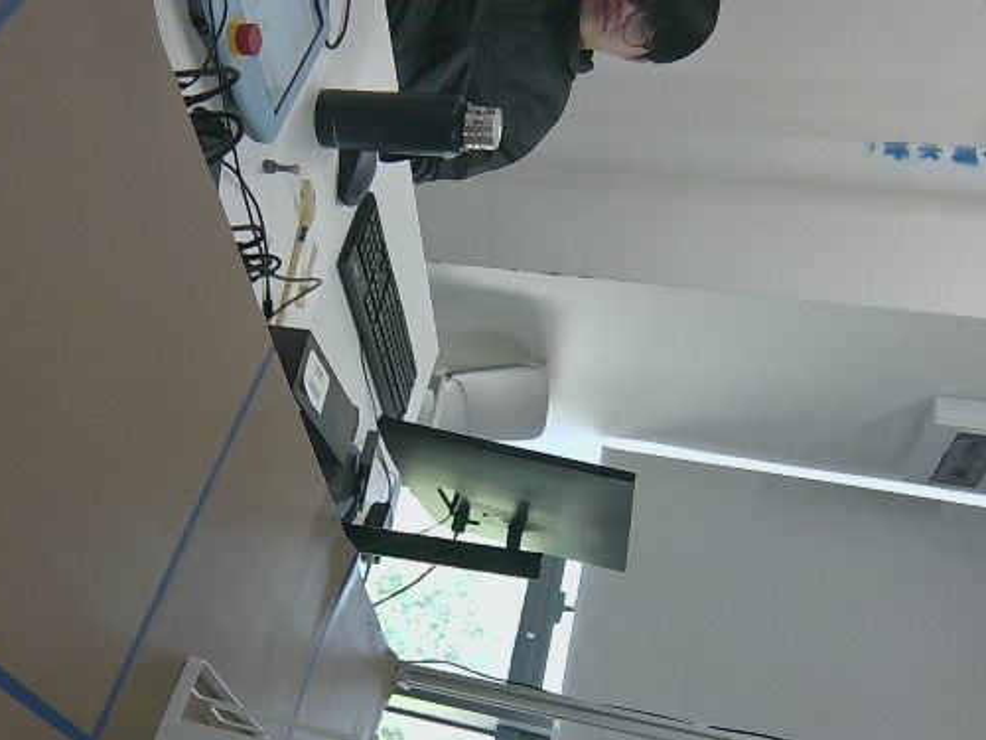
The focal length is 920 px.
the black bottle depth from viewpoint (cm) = 111
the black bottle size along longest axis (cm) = 23
